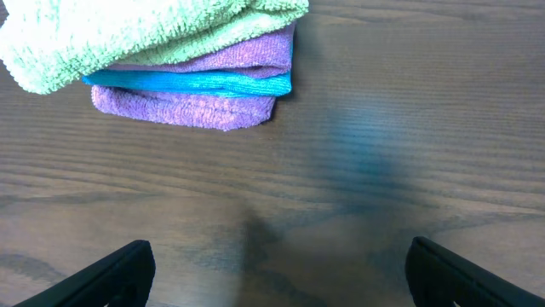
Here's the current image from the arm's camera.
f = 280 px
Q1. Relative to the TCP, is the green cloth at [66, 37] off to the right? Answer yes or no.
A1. No

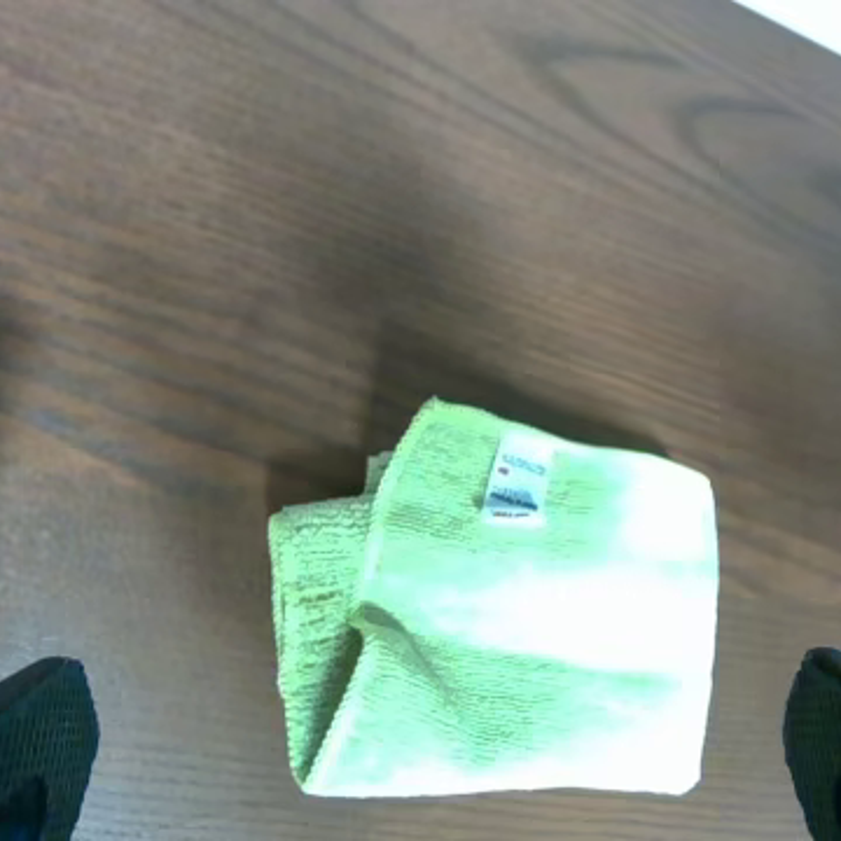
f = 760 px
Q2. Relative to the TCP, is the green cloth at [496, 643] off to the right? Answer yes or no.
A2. Yes

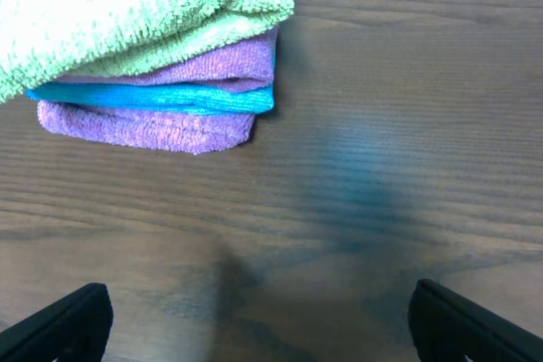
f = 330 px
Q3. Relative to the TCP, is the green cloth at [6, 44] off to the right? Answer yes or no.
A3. No

